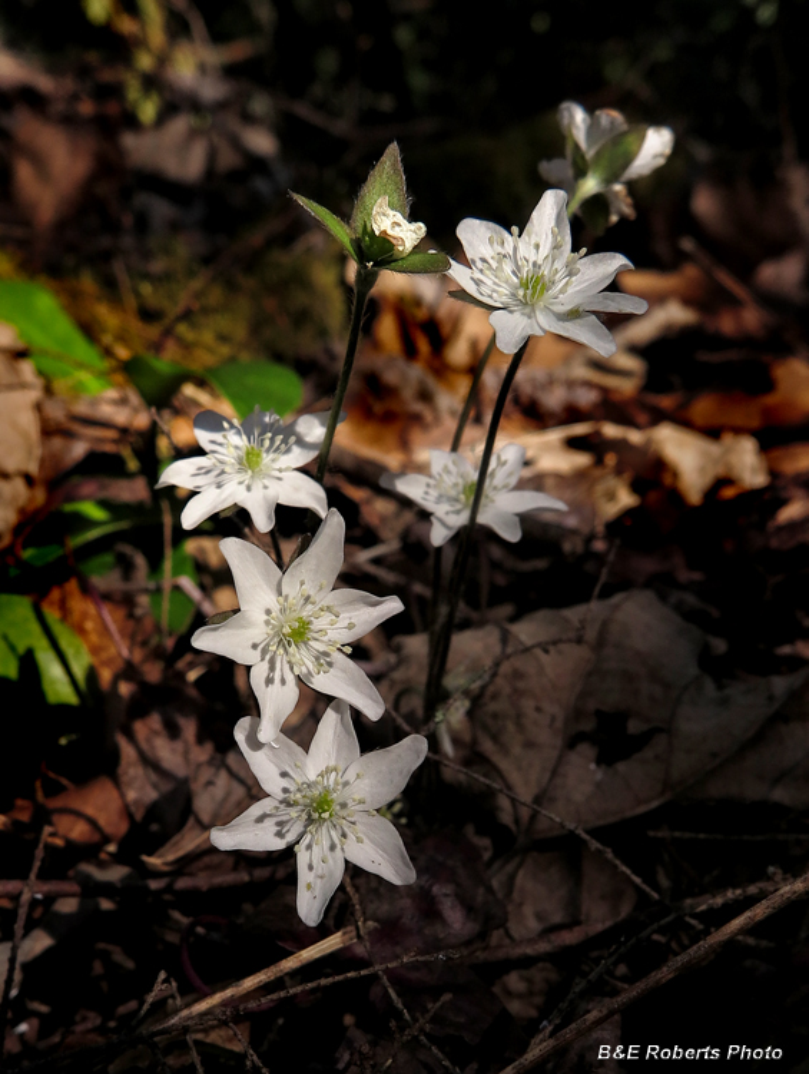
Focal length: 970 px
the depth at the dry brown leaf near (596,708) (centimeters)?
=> Maybe 14.7 centimeters.
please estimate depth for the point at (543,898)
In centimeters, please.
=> Somewhere near 13.5 centimeters.
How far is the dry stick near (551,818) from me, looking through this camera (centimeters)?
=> The dry stick near (551,818) sits about 12.2 centimeters away.
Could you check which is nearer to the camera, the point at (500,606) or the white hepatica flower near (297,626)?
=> The white hepatica flower near (297,626) is closer.
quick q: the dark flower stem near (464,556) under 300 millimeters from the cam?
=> yep
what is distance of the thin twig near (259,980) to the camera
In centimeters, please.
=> About 12.0 centimeters.
